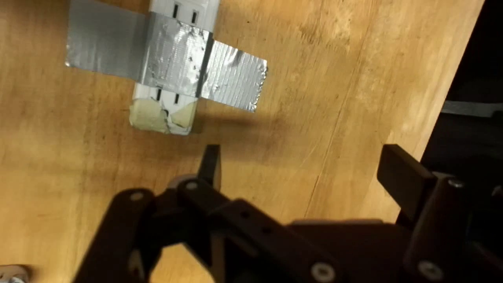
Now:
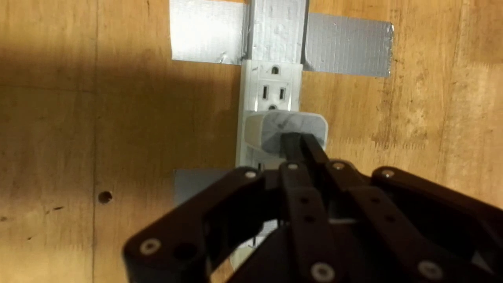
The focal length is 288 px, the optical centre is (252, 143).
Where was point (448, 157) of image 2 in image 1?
[362, 69]
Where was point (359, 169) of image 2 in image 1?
[282, 57]
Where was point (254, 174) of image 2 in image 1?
on the gripper
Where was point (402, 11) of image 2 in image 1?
out of view
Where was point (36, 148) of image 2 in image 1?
out of view
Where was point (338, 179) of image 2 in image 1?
on the gripper
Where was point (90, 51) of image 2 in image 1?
out of view
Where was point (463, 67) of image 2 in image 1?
out of view
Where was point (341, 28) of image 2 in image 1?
out of view
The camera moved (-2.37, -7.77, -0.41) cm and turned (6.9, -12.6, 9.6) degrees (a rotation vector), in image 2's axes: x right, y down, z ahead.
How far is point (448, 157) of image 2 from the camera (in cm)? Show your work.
In image 1: (362, 69)
Lens distortion: small
Corrected for the turn = (362, 69) rotated by (-6.9, 12.6, -9.6) degrees = (425, 75)
Parallax in y = 75 − 157 = -82 px
Pixels from centre = 75 − 143 = -68 px
Depth = (focal length × move down − pixels from centre × move ahead) ÷ parallax = (288 × (-7.77) − (-68) × (-0.41)) ÷ (-82) = (-2237.76 − 27.88) ÷ (-82) = -2265.64 ÷ (-82) = 27.6 cm
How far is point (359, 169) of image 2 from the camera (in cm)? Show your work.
In image 1: (282, 57)
Lens distortion: small
Corrected for the turn = (282, 57) rotated by (-6.9, 12.6, -9.6) degrees = (334, 82)
Parallax in y = 82 − 169 = -87 px
Pixels from centre = 82 − 143 = -61 px
Depth = (focal length × move down − pixels from centre × move ahead) ÷ parallax = (288 × (-7.77) − (-61) × (-0.41)) ÷ (-87) = (-2237.76 − 25.01) ÷ (-87) = -2262.77 ÷ (-87) = 26.0 cm
